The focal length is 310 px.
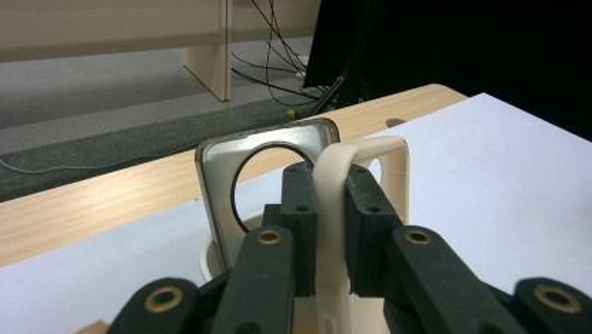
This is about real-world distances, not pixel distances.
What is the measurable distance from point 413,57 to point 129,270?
1.318 meters

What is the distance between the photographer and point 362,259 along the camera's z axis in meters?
0.080

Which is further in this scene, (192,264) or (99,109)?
(99,109)

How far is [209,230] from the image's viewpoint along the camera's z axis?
0.273m

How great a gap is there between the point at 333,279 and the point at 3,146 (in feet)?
5.499

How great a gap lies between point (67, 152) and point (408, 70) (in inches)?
57.67

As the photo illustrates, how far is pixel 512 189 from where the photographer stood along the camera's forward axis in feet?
1.256

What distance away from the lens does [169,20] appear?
4.407 feet

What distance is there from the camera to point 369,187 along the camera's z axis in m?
0.091

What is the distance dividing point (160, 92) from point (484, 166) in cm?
172.3

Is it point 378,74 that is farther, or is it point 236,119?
point 236,119

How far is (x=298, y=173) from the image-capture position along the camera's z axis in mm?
104

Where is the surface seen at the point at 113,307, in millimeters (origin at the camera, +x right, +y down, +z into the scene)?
(-125, 97, 212)

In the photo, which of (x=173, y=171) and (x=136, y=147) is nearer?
(x=173, y=171)

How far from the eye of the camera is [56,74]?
174.3 cm

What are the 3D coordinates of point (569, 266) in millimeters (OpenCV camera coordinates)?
(270, 98, 301)

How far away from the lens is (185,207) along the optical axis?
29.4cm
